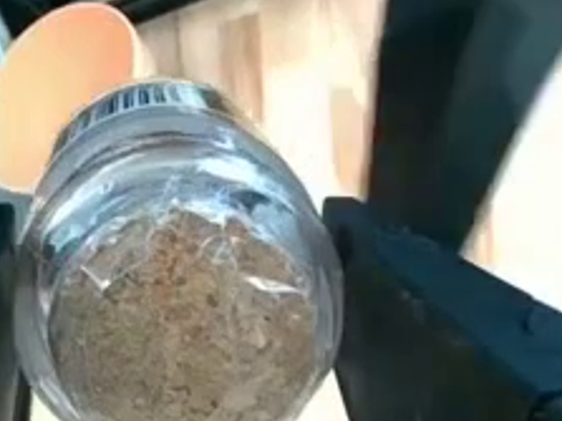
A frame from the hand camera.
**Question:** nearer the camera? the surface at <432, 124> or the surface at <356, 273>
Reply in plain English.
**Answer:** In the comparison between the surface at <432, 124> and the surface at <356, 273>, the closer to the camera is the surface at <356, 273>.

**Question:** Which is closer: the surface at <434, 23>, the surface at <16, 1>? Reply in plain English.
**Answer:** When the surface at <434, 23> and the surface at <16, 1> are compared by distance to the camera, the closer is the surface at <434, 23>.

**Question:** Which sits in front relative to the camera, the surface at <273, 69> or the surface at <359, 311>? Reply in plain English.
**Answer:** Of the surface at <359, 311> and the surface at <273, 69>, the one nearer the lens is the surface at <359, 311>.

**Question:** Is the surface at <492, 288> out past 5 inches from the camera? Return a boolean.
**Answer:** false

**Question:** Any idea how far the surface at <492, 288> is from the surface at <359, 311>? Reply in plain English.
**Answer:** Measured point to point, the surface at <492, 288> and the surface at <359, 311> are 0.6 inches apart.

